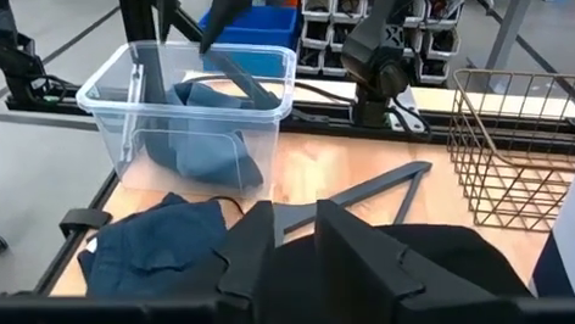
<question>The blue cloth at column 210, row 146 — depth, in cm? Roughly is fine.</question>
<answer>~48 centimeters</answer>
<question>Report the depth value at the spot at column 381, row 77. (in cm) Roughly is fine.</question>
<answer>~58 centimeters</answer>
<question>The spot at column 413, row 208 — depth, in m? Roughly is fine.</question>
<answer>~0.54 meters</answer>
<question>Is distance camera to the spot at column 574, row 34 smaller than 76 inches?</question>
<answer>nope</answer>
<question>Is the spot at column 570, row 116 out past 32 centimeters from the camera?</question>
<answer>yep</answer>
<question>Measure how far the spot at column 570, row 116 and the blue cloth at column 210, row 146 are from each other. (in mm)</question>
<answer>~599 millimeters</answer>
